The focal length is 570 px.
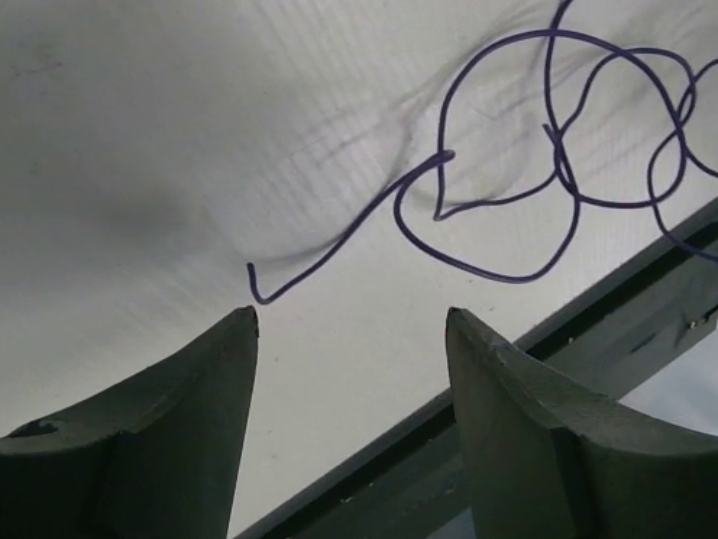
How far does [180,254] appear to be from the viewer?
0.513 ft

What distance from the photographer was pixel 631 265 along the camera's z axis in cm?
30.0

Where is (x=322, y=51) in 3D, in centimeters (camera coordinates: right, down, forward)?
(-0.9, -5.3, 13.7)

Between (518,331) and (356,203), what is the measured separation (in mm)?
144

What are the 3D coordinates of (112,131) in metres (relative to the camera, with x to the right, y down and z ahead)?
(-0.055, -0.031, 0.125)

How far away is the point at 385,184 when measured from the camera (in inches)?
6.92

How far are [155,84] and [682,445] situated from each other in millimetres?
117

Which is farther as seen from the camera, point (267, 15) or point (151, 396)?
point (267, 15)

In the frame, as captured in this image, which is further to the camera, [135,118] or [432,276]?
[432,276]

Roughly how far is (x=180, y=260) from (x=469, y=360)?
8.6cm

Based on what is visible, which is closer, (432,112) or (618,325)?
(432,112)

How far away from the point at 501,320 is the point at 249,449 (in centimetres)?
12.7

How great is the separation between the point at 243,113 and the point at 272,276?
5.7cm

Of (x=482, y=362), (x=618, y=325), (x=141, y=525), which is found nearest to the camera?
(x=141, y=525)

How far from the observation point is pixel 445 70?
0.157m

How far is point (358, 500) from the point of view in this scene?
31.8cm

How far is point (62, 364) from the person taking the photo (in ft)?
0.531

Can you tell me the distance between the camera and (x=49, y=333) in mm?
153

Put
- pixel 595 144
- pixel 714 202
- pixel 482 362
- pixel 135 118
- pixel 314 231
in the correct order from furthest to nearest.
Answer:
pixel 714 202 → pixel 595 144 → pixel 314 231 → pixel 135 118 → pixel 482 362

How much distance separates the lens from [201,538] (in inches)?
3.76

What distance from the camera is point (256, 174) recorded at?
5.95 inches

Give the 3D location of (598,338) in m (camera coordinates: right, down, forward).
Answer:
(0.139, 0.040, 0.331)

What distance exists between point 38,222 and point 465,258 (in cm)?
14.7
